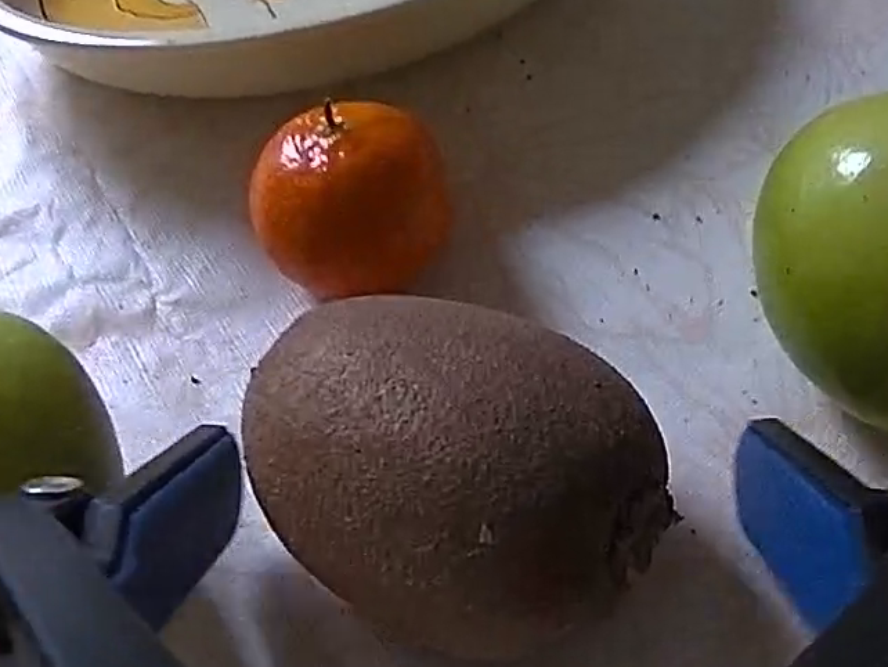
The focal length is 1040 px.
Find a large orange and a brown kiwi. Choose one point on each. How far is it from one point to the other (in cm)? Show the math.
Large orange: at (347, 187), depth ~ 17.5 cm
Brown kiwi: at (447, 461), depth ~ 12.1 cm
Gap across the image ~ 3.9 cm
Depth gap = 17.5 - 12.1 = 5.4 cm
Straight-line distance = sqrt(gap across the image**2 + depth gap**2) = sqrt(3.9**2 + 5.4**2) = 6.7 cm
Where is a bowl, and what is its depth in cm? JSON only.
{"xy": [339, 18], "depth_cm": 19.3}
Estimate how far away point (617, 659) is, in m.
0.139
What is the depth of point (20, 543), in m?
0.086
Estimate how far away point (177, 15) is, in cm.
25.0
